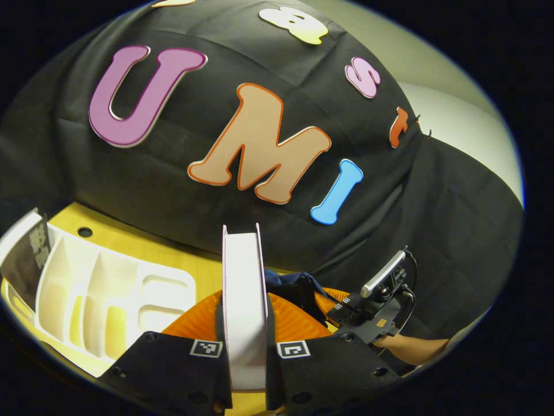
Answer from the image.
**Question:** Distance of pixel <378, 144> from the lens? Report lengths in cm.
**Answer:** It's roughly 66.8 cm from the lens.

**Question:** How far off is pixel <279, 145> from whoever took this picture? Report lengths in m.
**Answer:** Close to 0.470 m.

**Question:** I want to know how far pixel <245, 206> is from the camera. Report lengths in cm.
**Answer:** That's 55.2 cm.

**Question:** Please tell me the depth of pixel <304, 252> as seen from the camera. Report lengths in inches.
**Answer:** The depth is 32.4 in.

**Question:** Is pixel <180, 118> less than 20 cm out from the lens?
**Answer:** no

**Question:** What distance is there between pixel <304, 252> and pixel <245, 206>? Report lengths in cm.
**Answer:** About 42.5 cm apart.

